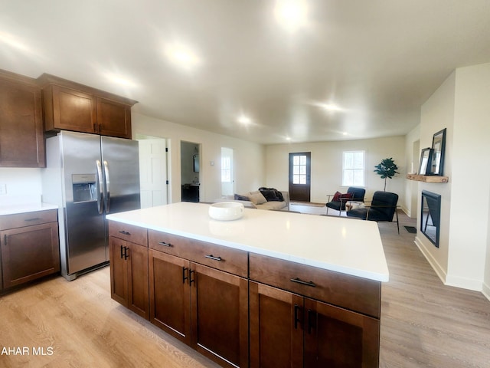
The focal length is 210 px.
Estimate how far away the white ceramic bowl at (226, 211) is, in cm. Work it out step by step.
Endpoints: (208, 211), (243, 211)
Physical span: about 28.6 cm
Apparent span = 243 - 208 = 35 px
Distance = focal length * physical span / apparent span = 210 * 28.6 / 35 = 171.6 cm
